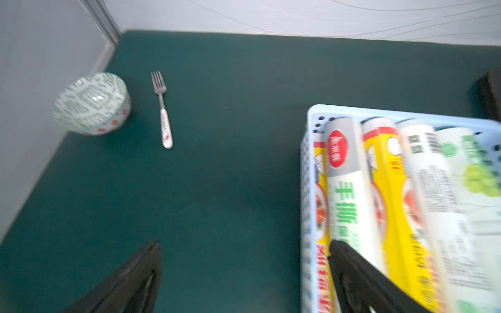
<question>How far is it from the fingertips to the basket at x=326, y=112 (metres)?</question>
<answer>0.210 metres</answer>
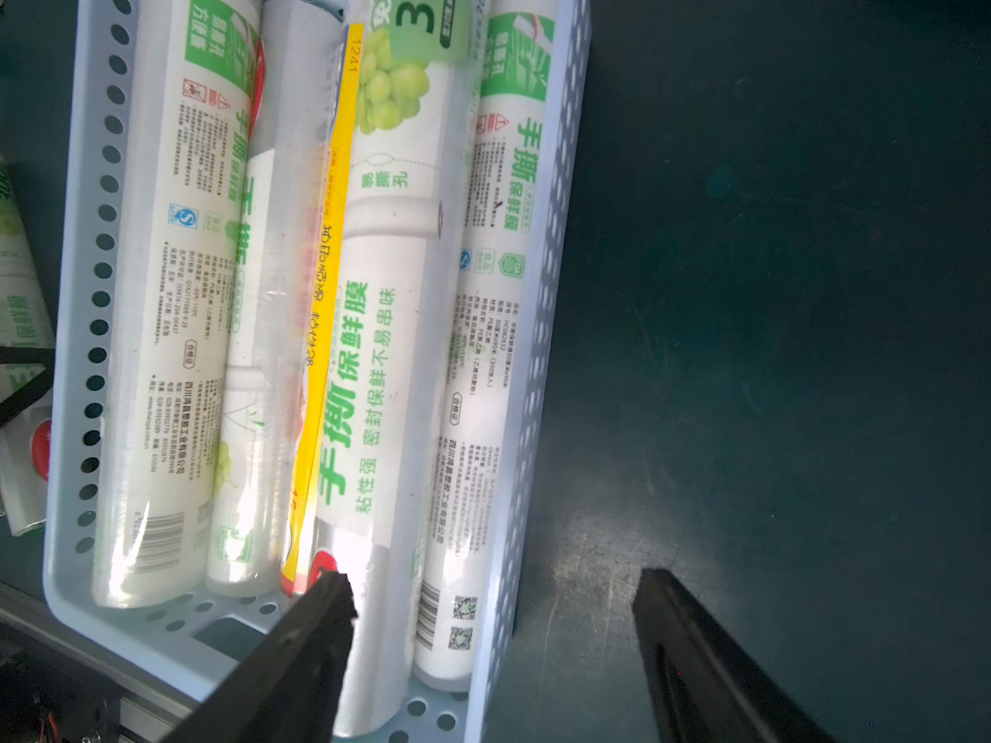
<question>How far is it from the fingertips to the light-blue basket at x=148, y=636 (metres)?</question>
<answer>0.218 metres</answer>
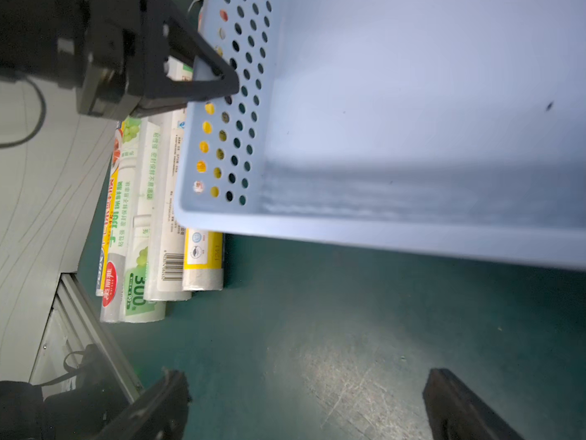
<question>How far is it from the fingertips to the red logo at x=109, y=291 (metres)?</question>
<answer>0.338 metres</answer>
